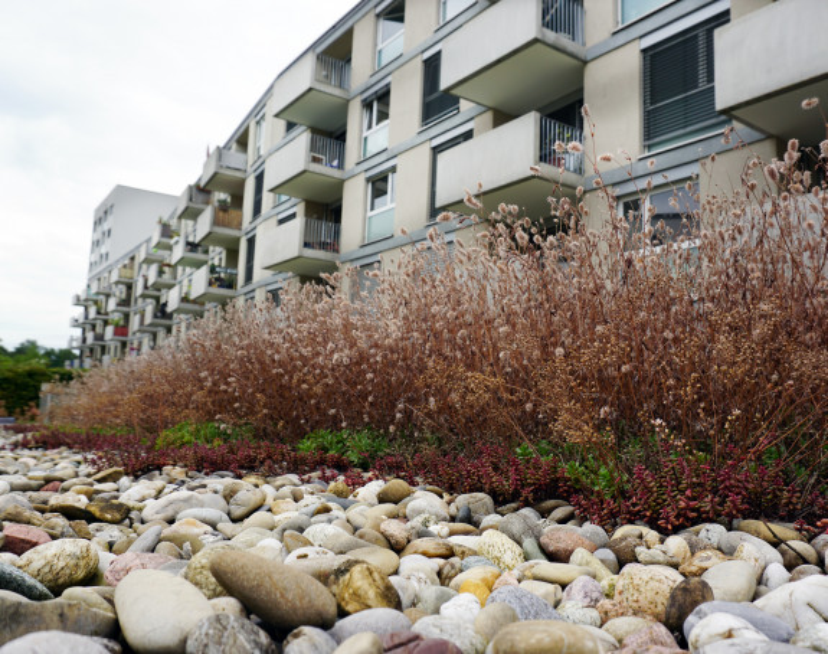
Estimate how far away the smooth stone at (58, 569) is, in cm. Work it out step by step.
Opposite edges: (24, 572), (96, 546)
Actual span ≈ 31.1 cm
Span in the image = sqrt((96 - 24)^2 + (572 - 546)^2) = 77 px
Focal length ≈ 620 px
Depth = focal length * actual span / span in the image = 620 * 31.1 / 77 = 250.4 cm
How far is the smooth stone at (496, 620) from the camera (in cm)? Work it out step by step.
Opposite edges: (475, 632), (510, 606)
Actual span ≈ 14.6 cm
Span in the image = sqrt((510 - 475)^2 + (632 - 606)^2) = 44 px
Depth = focal length * actual span / span in the image = 620 * 14.6 / 44 = 205.7 cm
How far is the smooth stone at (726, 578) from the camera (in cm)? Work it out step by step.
Opposite edges: (701, 578), (757, 578)
Actual span ≈ 21.0 cm
Span in the image = 757 - 701 = 56 px
Depth = focal length * actual span / span in the image = 620 * 21.0 / 56 = 232.5 cm
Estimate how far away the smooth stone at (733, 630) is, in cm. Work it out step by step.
Opposite edges: (688, 649), (765, 635)
Actual span ≈ 24.5 cm
Span in the image = sqrt((765 - 688)^2 + (649 - 635)^2) = 78 px
Depth = focal length * actual span / span in the image = 620 * 24.5 / 78 = 194.7 cm
